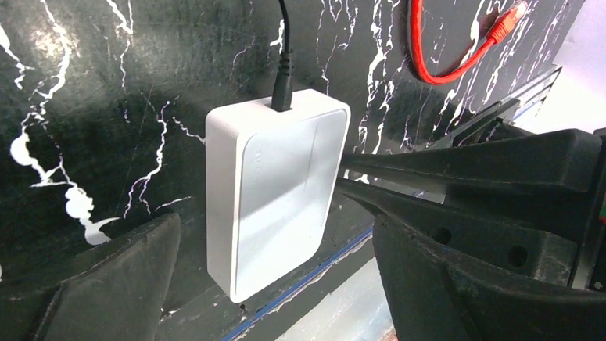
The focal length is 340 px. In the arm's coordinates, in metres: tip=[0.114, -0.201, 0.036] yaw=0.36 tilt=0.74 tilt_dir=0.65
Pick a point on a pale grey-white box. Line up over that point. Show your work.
Pale grey-white box: at (274, 192)
Where the gripper would land: (264, 212)
Offset right in the picture ≈ 0.007 m
Offset up in the picture ≈ 0.007 m
Picture right, in the arm's axes = (cos(yaw), sin(yaw)) = (cos(0.36), sin(0.36)) = (0.936, 0.352)
Picture up, in the arm's axes = (-sin(yaw), cos(yaw)) = (-0.352, 0.936)
Move = offset right × picture right + offset up × picture up = 0.007 × (0.936, 0.352) + 0.007 × (-0.352, 0.936) = (0.004, 0.009) m
Target = tip + move = (0.114, -0.201) + (0.004, 0.009) = (0.118, -0.192) m
Length of the move = √(0.004² + 0.009²) = 0.010 m
Lined up before the move (within 0.02 m)? 0.010 < 0.02, so yes
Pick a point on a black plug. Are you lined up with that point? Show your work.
Black plug: at (281, 91)
Where the gripper would land: (264, 212)
Offset right in the picture ≈ 0.018 m
Offset up in the picture ≈ 0.049 m
Picture right, in the arm's axes = (cos(yaw), sin(yaw)) = (cos(0.36), sin(0.36)) = (0.936, 0.352)
Picture up, in the arm's axes = (-sin(yaw), cos(yaw)) = (-0.352, 0.936)
Move = offset right × picture right + offset up × picture up = 0.018 × (0.936, 0.352) + 0.049 × (-0.352, 0.936) = (0.000, 0.052) m
Target = tip + move = (0.114, -0.201) + (0.000, 0.052) = (0.114, -0.149) m
Length of the move = √(0.000² + 0.052²) = 0.052 m
Lined up (within 0.02 m)? 0.052 ≥ 0.02, so no
